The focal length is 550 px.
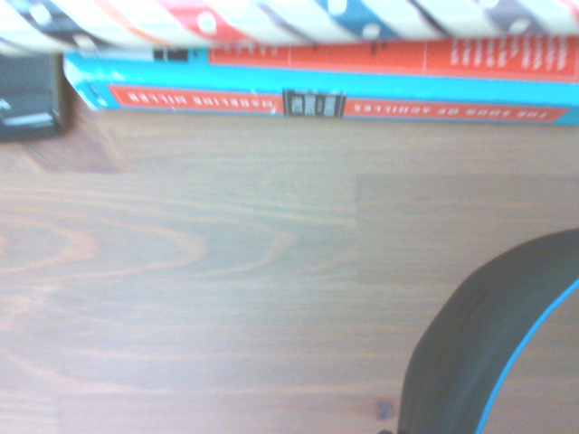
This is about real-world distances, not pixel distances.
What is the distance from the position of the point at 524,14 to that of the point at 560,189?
8.9cm

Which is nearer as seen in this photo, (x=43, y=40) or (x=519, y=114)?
(x=43, y=40)

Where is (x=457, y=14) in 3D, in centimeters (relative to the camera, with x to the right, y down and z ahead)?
(4.9, -5.9, 16.3)

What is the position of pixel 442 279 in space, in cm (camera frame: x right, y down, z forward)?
(6.2, 2.8, 22.7)

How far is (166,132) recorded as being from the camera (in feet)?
0.754

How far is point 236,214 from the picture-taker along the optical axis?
9.02 inches

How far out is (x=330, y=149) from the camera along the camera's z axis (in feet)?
0.748

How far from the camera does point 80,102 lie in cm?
23.1

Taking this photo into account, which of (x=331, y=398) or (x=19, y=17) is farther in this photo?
(x=331, y=398)

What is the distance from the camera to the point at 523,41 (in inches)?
7.66

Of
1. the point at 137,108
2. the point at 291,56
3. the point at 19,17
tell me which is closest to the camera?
the point at 19,17

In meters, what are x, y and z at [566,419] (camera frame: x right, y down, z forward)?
(0.110, 0.083, 0.221)

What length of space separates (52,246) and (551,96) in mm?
204

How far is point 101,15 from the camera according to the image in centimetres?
16.7

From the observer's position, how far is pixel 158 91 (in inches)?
8.08

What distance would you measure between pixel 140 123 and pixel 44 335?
0.098 meters

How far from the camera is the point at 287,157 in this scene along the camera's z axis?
8.99 inches

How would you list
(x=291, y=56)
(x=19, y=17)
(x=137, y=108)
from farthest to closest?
(x=137, y=108), (x=291, y=56), (x=19, y=17)

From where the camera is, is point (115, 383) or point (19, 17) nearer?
point (19, 17)

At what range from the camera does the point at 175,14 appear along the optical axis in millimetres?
166

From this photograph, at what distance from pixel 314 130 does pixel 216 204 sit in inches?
2.02

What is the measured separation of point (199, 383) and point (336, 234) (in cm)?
8.5

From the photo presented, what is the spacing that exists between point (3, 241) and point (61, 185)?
0.034 m
